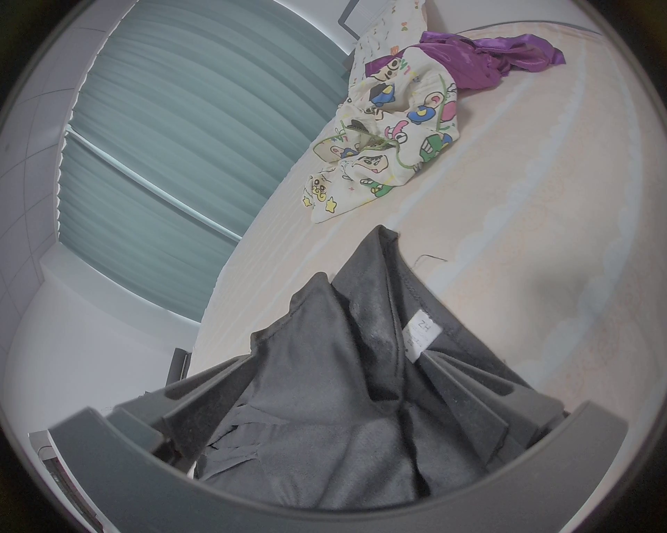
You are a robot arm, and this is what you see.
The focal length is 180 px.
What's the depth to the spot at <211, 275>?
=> 171.4cm
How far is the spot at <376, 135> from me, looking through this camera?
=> 20.2cm
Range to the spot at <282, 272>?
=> 30.8cm
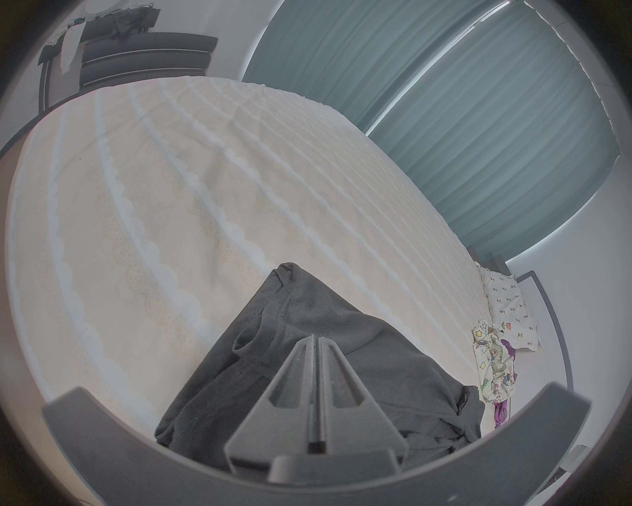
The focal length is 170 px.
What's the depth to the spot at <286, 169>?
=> 26.0cm
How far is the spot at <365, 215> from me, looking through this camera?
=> 32.2cm
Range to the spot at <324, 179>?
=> 30.8cm
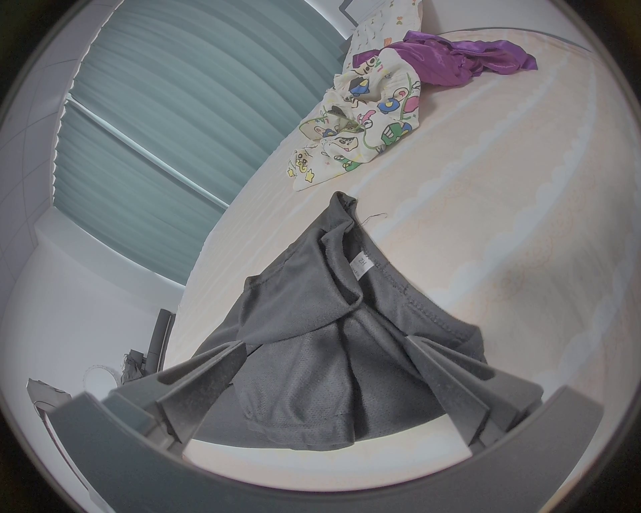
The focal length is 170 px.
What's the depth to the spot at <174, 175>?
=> 118.5cm
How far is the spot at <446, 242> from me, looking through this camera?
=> 10.3cm
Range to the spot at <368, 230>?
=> 15.7cm
